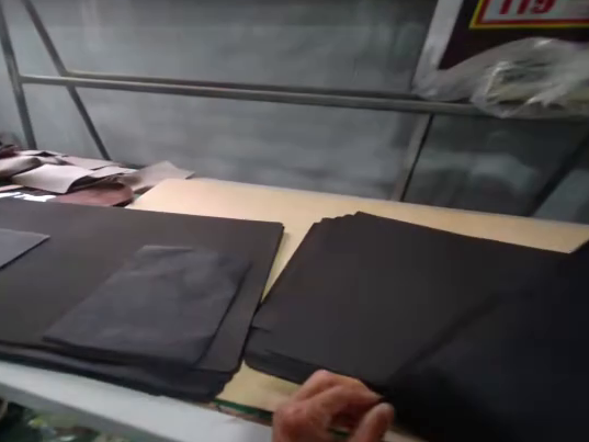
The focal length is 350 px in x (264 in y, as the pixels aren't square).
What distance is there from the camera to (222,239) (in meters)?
0.590

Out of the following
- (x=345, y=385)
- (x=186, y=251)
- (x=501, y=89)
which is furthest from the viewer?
(x=501, y=89)

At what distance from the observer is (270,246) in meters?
0.588

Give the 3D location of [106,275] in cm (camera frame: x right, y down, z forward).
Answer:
(-26.2, 10.0, 45.5)

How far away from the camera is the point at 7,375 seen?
0.311 metres

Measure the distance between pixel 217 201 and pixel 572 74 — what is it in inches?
27.36

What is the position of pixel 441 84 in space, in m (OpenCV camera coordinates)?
(0.343, -0.431, 0.933)

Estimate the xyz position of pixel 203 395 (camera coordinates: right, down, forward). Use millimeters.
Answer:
(-90, 228, 321)

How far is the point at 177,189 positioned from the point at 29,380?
0.579 meters

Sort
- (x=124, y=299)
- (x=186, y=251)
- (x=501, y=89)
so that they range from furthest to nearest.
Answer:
(x=501, y=89) → (x=186, y=251) → (x=124, y=299)

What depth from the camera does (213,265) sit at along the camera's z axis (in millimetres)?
511

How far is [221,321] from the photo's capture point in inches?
15.53

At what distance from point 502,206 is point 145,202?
1.495 m

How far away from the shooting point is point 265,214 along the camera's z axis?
0.702 m

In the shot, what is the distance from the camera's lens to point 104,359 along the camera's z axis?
1.091ft

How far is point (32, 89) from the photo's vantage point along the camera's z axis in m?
1.852

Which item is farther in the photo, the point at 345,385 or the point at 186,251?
the point at 186,251

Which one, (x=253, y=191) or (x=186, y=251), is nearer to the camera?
(x=186, y=251)

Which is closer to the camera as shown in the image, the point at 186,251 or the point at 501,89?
the point at 186,251

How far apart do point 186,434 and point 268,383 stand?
0.326ft

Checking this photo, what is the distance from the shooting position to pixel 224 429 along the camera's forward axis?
0.292 metres

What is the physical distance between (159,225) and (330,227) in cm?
31.7

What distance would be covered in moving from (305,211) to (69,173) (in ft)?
1.978
